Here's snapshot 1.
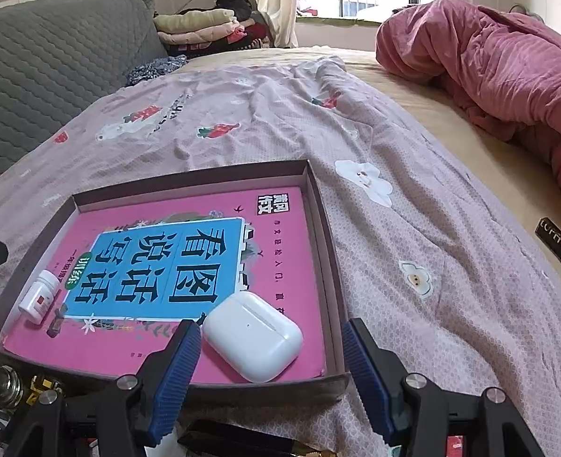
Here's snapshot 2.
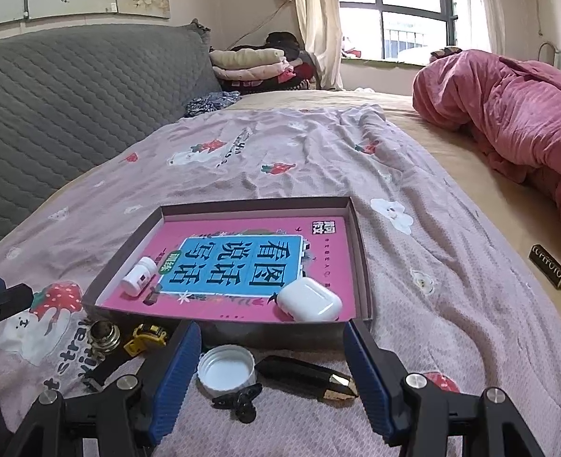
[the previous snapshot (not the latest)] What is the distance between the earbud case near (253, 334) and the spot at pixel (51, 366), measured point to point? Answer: 13.8 cm
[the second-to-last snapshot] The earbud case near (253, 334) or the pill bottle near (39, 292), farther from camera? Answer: the pill bottle
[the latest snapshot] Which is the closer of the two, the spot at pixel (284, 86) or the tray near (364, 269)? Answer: the tray near (364, 269)
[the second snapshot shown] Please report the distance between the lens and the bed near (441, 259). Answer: 32.3 cm
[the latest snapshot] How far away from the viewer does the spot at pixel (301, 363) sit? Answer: 21.6 cm
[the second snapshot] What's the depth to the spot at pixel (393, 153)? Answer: 56.7 cm
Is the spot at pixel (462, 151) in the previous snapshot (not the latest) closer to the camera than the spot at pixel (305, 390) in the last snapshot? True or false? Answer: false
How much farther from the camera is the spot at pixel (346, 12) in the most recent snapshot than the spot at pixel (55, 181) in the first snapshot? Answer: 231.6 cm
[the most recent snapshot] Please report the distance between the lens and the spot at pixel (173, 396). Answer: 7.6 cm
